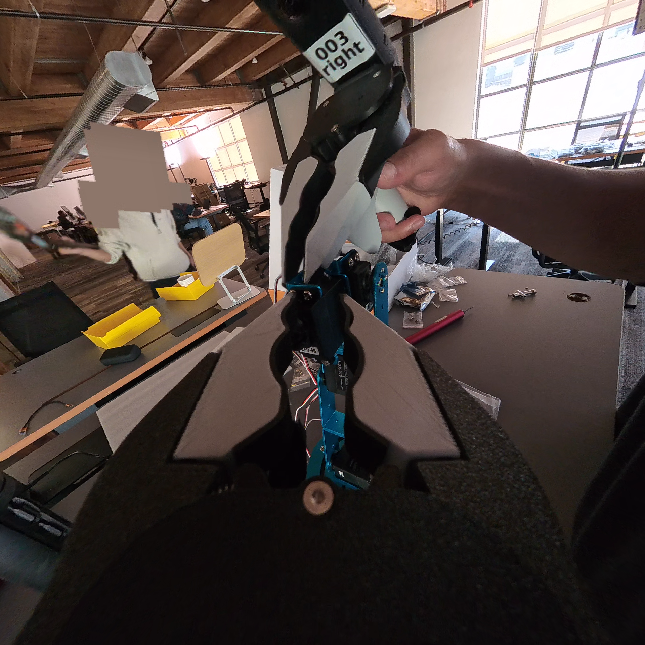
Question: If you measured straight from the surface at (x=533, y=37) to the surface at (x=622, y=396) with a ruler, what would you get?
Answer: 5.77 m

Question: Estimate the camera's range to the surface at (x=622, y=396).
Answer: 1.39 m

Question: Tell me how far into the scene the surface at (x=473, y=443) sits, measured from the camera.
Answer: 0.07 m

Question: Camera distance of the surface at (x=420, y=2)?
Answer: 3.99 m

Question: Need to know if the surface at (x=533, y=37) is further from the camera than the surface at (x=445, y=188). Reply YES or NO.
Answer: YES

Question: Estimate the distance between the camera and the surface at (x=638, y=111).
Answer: 3.87 m

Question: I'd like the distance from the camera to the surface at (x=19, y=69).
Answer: 3.71 m

